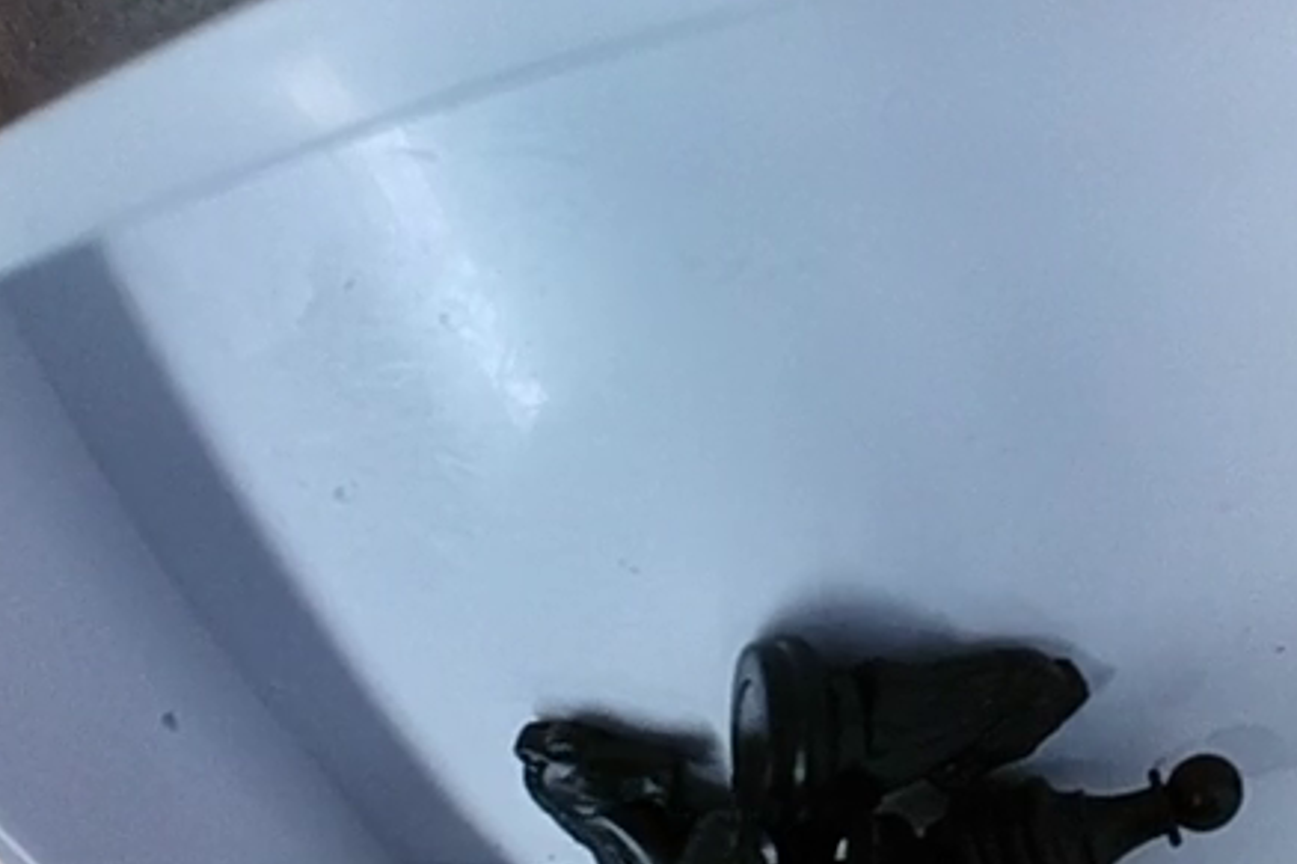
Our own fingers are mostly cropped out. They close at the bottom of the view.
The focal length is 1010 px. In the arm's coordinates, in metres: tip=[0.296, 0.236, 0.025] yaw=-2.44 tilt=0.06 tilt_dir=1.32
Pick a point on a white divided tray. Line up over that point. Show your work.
White divided tray: pixel (1114, 203)
Going straight down, the gripper lands at: (805, 861)
Error right in the picture ≈ 0.023 m
Error up in the picture ≈ 0.067 m
Picture right, in the arm's axes = (cos(yaw), sin(yaw)) = (cos(-2.44), sin(-2.44)) = (-0.764, -0.645)
Picture up, in the arm's axes = (-sin(yaw), cos(yaw)) = (0.645, -0.764)
Move = error right × picture right + error up × picture up = 0.023 × (-0.764, -0.645) + 0.067 × (0.645, -0.764) = (0.026, -0.066) m
Target = tip + move = (0.296, 0.236) + (0.026, -0.066) = (0.322, 0.170) m
Distance to move = √(0.026² + (-0.066)²) = 0.071 m
Already lined up (within 0.02 m)? 0.071 ≥ 0.02, so no
